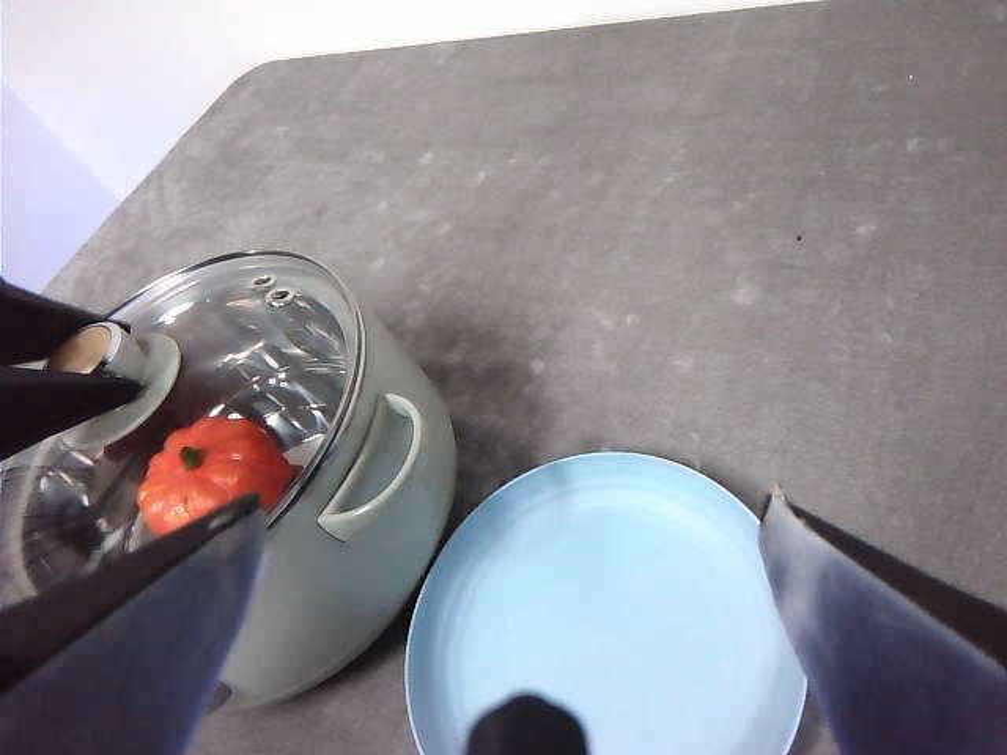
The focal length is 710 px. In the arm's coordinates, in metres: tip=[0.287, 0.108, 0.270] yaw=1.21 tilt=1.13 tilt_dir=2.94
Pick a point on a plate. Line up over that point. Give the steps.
Plate: at (606, 615)
Where the gripper would land: below the image
Error right in the image ≈ -0.025 m
Error up in the image ≈ 0.084 m
Image right, in the arm's axes = (cos(yaw), sin(yaw)) = (cos(1.21), sin(1.21)) = (0.353, 0.936)
Image up, in the arm's axes = (-sin(yaw), cos(yaw)) = (-0.936, 0.353)
Move = error right × image right + error up × image up = -0.025 × (0.353, 0.936) + 0.084 × (-0.936, 0.353) = (-0.087, 0.006) m
Goal = tip + move = (0.287, 0.108) + (-0.087, 0.006) = (0.200, 0.114) m
Distance to move = √((-0.087)² + 0.006²) = 0.087 m
Lined up before moving (within 0.02 m)? 0.087 ≥ 0.02, so no
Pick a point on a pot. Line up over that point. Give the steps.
Pot: at (354, 521)
Where the gripper would land: below the image
Error right in the image ≈ -0.119 m
Error up in the image ≈ 0.095 m
Image right, in the arm's axes = (cos(yaw), sin(yaw)) = (cos(1.21), sin(1.21)) = (0.353, 0.936)
Image up, in the arm's axes = (-sin(yaw), cos(yaw)) = (-0.936, 0.353)
Move = error right × image right + error up × image up = -0.119 × (0.353, 0.936) + 0.095 × (-0.936, 0.353) = (-0.131, -0.078) m
Goal = tip + move = (0.287, 0.108) + (-0.131, -0.078) = (0.156, 0.030) m
Distance to move = √((-0.131)² + (-0.078)²) = 0.152 m
Lined up before moving (within 0.02 m)? 0.152 ≥ 0.02, so no
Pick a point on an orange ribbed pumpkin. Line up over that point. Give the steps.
Orange ribbed pumpkin: at (213, 466)
Where the gripper would land: below the image
Error right in the image ≈ -0.221 m
Error up in the image ≈ 0.153 m
Image right, in the arm's axes = (cos(yaw), sin(yaw)) = (cos(1.21), sin(1.21)) = (0.353, 0.936)
Image up, in the arm's axes = (-sin(yaw), cos(yaw)) = (-0.936, 0.353)
Move = error right × image right + error up × image up = -0.221 × (0.353, 0.936) + 0.153 × (-0.936, 0.353) = (-0.221, -0.153) m
Goal = tip + move = (0.287, 0.108) + (-0.221, -0.153) = (0.066, -0.045) m
Distance to move = √((-0.221)² + (-0.153)²) = 0.269 m
Lined up before moving (within 0.02 m)? 0.269 ≥ 0.02, so no
